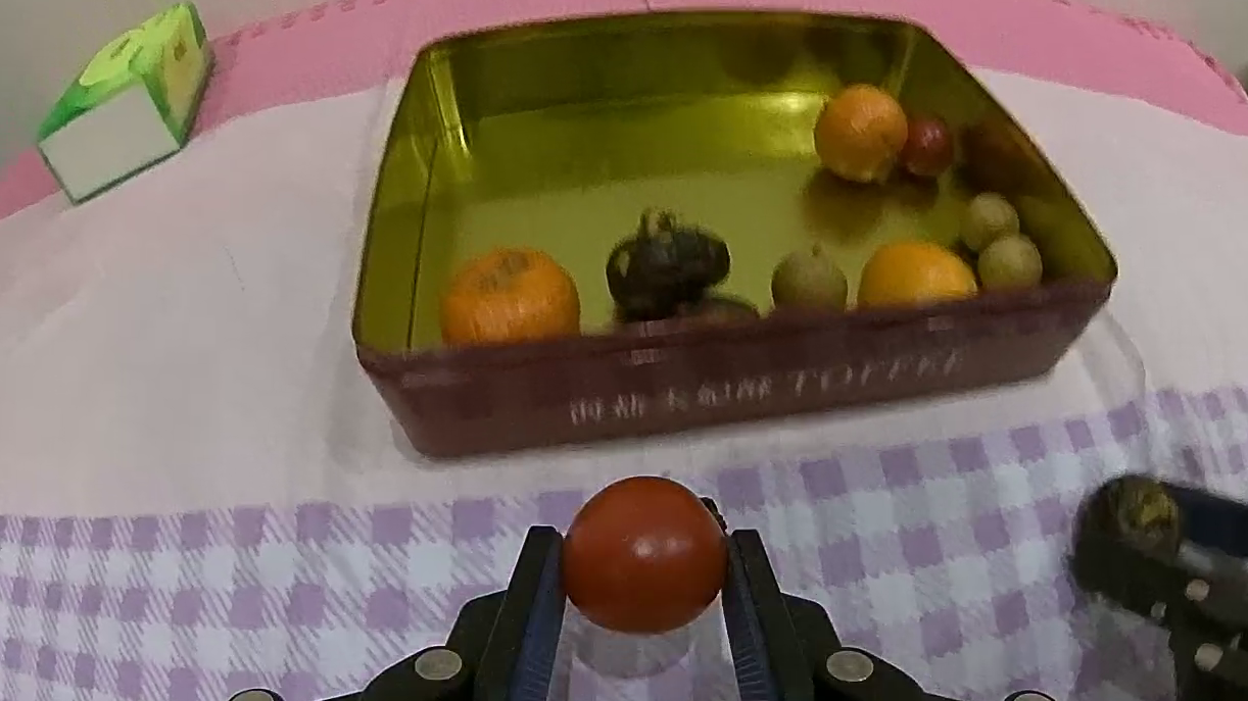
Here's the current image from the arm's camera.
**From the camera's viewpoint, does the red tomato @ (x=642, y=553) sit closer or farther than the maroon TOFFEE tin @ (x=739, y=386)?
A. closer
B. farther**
A

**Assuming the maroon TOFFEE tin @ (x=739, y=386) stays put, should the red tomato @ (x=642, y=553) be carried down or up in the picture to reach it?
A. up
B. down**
A

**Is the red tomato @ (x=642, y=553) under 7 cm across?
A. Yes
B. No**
A

